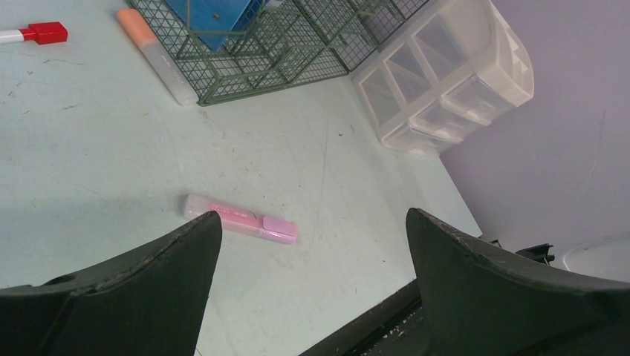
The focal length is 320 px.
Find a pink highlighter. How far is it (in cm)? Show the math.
Pixel: (263, 226)
Edges: (185, 204), (296, 236)
Apparent size = √((296 - 185)² + (236 - 204)²) = 116 px
Physical size ≈ 11.5 cm
Depth = focal length × physical size / apparent size = 320 × 11.5 / 116 = 31.7 cm
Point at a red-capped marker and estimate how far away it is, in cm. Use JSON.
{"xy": [47, 33], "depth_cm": 27.0}
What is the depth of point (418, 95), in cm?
55.3
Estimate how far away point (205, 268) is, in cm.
12.7
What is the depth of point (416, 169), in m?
0.655
